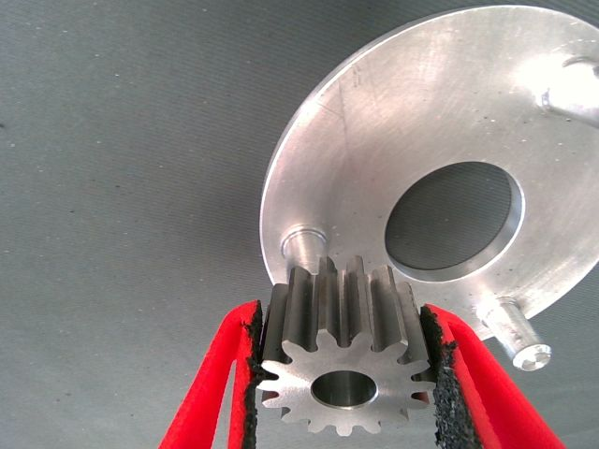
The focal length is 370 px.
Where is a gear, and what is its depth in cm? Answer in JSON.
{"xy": [346, 357], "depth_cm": 7.9}
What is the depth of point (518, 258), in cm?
14.2
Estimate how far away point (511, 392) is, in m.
0.067
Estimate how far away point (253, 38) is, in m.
0.098
